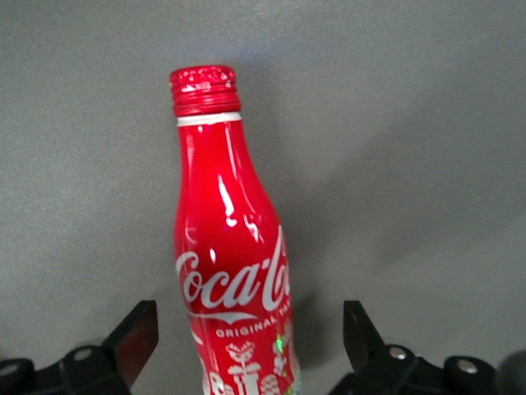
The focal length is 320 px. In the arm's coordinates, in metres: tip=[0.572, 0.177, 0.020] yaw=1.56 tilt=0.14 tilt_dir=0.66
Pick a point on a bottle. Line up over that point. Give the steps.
Bottle: pixel (231, 253)
Spot straight below the gripper: (246, 306)
Gap right in the image: about -0.005 m
Gap up in the image: about 0.038 m
Image right, in the arm's axes = (cos(yaw), sin(yaw)) = (cos(1.56), sin(1.56)) = (0.011, 1.000)
Image up, in the arm's axes = (-sin(yaw), cos(yaw)) = (-1.000, 0.011)
Move = gap right * image right + gap up * image up = -0.005 * (0.011, 1.000) + 0.038 * (-1.000, 0.011) = (-0.038, -0.005) m
Target = tip + move = (0.572, 0.177) + (-0.038, -0.005) = (0.534, 0.172) m
Distance to move = sqrt((-0.038)^2 + (-0.005)^2) = 0.038 m
Lined up before moving (within 0.02 m)? 0.038 >= 0.02, so no
